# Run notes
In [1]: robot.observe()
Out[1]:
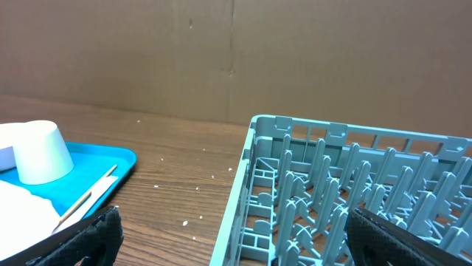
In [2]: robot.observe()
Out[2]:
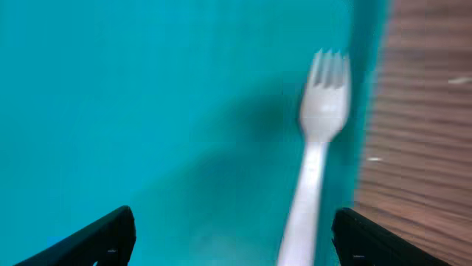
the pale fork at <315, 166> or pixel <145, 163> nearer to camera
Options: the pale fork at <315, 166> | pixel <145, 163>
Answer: the pale fork at <315, 166>
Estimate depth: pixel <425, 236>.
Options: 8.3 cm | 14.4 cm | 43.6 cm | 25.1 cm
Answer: 14.4 cm
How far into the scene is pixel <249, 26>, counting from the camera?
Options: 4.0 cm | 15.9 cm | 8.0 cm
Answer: 15.9 cm
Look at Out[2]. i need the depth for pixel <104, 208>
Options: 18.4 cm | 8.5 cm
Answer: 18.4 cm
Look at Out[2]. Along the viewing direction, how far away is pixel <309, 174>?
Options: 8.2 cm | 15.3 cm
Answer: 15.3 cm
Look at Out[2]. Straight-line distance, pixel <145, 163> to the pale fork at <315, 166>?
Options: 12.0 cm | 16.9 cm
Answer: 12.0 cm
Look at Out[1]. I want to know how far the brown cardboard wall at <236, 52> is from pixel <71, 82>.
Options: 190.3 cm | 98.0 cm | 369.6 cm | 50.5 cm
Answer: 50.5 cm
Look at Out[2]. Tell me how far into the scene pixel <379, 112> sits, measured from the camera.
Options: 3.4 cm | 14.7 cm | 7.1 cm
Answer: 14.7 cm
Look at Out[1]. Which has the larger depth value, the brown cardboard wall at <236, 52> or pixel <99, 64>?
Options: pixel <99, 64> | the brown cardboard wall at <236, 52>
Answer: pixel <99, 64>
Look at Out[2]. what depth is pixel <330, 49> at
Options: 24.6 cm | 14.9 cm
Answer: 14.9 cm
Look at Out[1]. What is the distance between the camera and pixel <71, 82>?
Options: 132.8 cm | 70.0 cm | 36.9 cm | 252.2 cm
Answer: 70.0 cm
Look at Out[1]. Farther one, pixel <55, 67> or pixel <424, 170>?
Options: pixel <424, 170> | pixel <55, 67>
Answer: pixel <55, 67>
